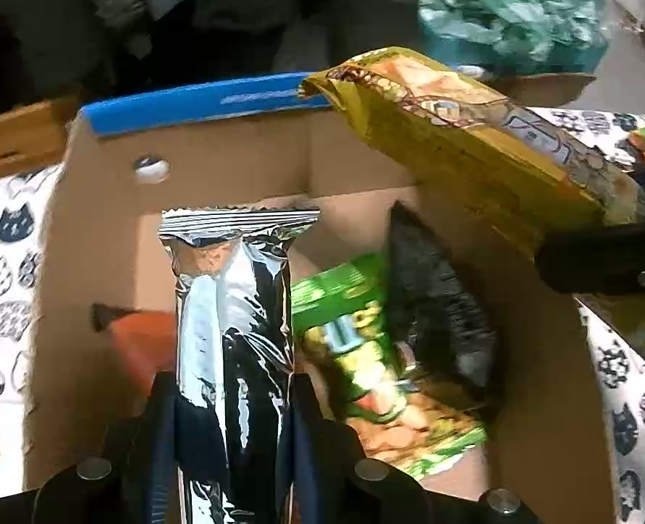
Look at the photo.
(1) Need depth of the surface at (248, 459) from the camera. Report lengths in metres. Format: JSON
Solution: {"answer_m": 0.097}
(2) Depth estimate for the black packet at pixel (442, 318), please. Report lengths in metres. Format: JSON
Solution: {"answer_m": 0.213}
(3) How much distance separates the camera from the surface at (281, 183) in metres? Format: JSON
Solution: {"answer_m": 0.305}
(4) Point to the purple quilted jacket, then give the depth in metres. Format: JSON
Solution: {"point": null, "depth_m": null}
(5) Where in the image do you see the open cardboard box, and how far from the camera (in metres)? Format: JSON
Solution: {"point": [102, 246], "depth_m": 0.230}
